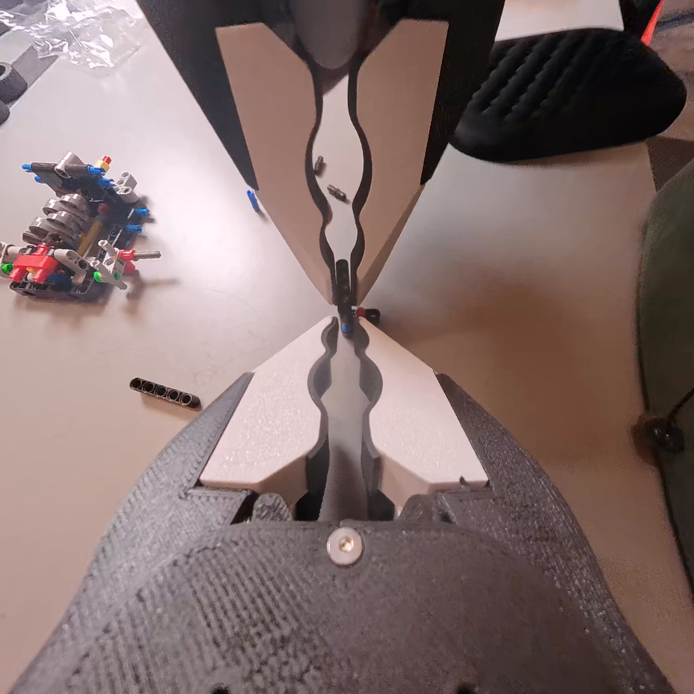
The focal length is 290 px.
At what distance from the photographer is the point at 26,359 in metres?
0.182

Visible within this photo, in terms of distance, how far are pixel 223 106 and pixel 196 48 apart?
0.042ft

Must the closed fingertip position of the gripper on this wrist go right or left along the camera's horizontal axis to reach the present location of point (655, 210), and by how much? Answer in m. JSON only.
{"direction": "right", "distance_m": 0.203}

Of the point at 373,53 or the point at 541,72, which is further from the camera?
the point at 541,72

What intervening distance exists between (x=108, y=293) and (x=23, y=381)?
0.070m

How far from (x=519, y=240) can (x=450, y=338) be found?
9.0cm

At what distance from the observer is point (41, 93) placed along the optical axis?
0.290m

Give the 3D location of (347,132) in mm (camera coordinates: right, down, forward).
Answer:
(0, -181, 246)

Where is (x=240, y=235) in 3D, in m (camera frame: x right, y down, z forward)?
(-0.077, -0.081, 0.211)

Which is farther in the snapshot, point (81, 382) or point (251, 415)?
point (81, 382)

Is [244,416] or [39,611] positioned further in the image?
[39,611]

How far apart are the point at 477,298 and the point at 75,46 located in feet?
1.599

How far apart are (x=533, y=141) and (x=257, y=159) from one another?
222 millimetres

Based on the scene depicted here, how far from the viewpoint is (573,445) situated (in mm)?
148

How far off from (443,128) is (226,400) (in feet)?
0.360

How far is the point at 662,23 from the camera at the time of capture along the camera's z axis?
1545mm

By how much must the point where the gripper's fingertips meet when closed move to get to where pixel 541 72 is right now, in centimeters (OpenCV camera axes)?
(15.4, -20.2, 7.7)

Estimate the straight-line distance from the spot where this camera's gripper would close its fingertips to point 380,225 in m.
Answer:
0.052

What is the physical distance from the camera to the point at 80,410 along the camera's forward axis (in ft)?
0.552

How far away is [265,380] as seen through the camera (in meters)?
0.093

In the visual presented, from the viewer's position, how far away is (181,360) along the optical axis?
0.177 meters

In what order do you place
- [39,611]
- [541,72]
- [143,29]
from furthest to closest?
[143,29]
[541,72]
[39,611]

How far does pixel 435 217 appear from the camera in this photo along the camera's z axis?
208mm

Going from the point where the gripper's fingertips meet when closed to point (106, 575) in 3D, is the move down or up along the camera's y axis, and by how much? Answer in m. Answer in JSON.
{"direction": "down", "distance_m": 0.053}

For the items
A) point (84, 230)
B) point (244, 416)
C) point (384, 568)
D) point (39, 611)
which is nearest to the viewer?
point (384, 568)

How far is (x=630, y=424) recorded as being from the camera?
0.151m

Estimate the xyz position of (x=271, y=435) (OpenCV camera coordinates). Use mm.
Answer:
(-19, 23, 75)
